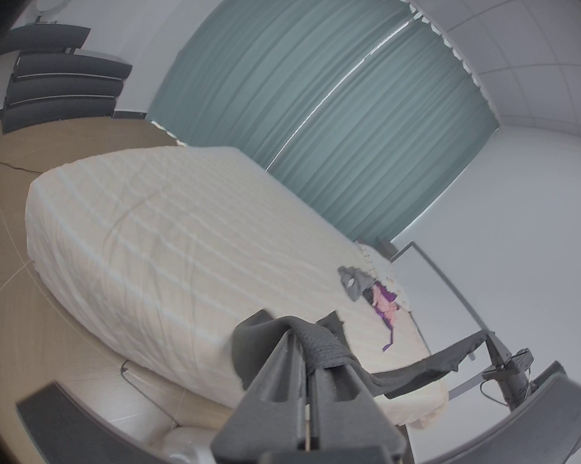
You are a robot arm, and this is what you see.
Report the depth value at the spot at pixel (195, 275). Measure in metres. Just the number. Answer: 0.41
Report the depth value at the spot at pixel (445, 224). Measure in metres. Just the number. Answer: 1.46
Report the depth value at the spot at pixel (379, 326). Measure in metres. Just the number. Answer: 0.81
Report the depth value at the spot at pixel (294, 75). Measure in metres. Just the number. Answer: 1.41
